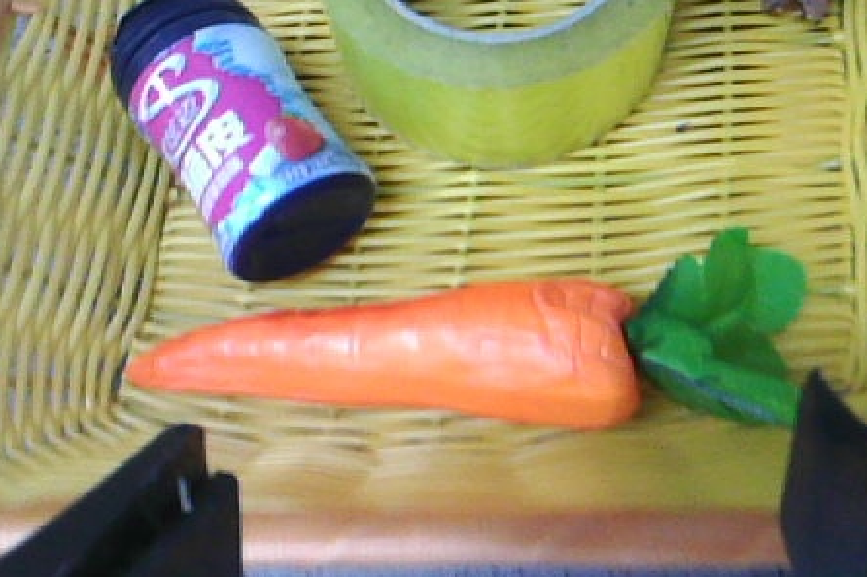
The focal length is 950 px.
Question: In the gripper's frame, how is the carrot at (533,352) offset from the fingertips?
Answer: 0.8cm to the right; 4.2cm down; 11.4cm forward

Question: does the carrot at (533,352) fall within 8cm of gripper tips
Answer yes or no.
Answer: no

